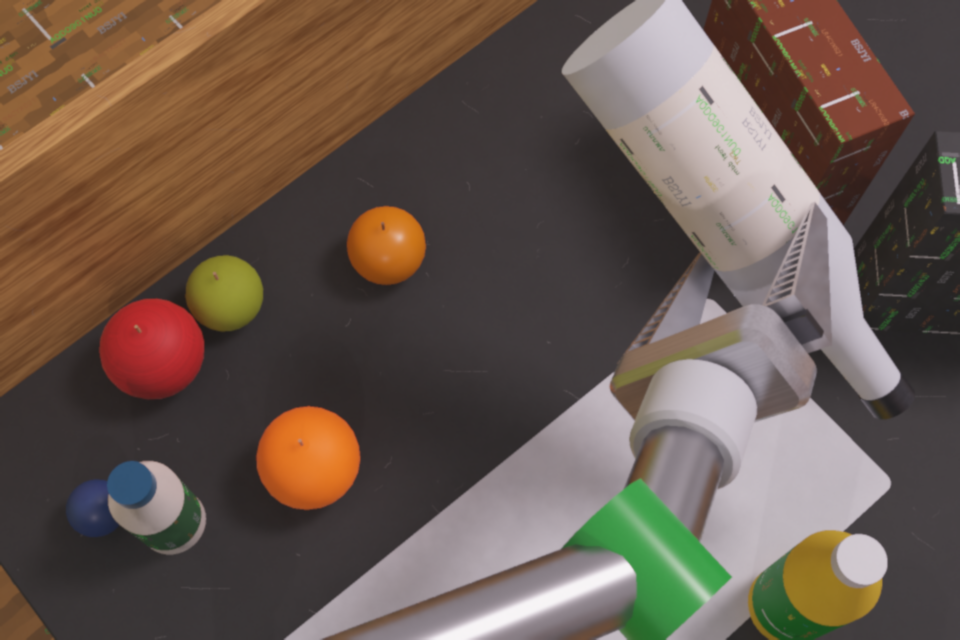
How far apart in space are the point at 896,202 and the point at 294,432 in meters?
0.475

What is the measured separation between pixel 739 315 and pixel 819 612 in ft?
0.866

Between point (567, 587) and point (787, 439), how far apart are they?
0.482 meters

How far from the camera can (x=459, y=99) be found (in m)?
1.023

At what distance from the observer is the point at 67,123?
0.748 m

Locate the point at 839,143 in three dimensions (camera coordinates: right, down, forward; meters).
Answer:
(0.243, -0.119, 0.770)

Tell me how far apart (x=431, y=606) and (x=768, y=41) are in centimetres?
52.3

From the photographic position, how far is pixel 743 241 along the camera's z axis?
652mm

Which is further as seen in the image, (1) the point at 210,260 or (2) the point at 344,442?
(1) the point at 210,260

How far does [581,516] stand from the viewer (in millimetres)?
877

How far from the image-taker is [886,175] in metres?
0.994

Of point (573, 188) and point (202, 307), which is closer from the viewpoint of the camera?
point (202, 307)

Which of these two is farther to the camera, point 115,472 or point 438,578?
point 438,578

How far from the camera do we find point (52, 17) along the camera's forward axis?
6.913ft

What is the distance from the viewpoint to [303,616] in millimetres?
849

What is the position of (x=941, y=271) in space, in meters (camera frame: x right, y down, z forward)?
(0.336, -0.035, 0.831)

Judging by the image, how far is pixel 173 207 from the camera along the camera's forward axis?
0.891m

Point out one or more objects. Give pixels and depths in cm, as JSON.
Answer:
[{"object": "ball", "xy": [90, 509], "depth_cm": 83.7}]
